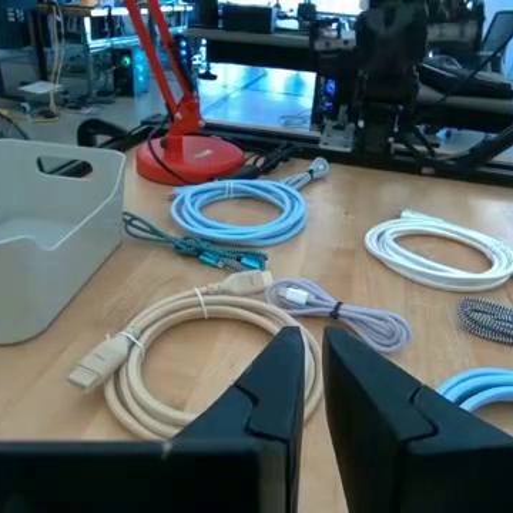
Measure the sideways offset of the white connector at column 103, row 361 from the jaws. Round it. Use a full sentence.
The left/right displacement of the white connector at column 103, row 361 relative to the tool tip is 4 inches to the left.
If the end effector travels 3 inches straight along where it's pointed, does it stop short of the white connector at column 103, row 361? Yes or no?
yes
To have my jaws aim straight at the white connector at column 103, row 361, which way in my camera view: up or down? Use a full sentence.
For the fingers to point right at the white connector at column 103, row 361, the wrist-cam view says move down.
